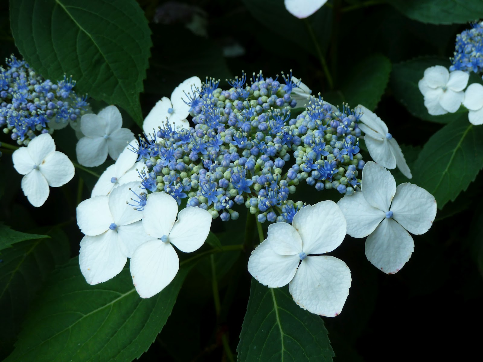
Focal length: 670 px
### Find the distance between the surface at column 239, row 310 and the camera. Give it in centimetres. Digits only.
35.9

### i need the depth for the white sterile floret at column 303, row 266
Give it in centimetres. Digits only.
24.7

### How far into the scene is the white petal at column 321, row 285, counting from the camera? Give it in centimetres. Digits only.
24.7

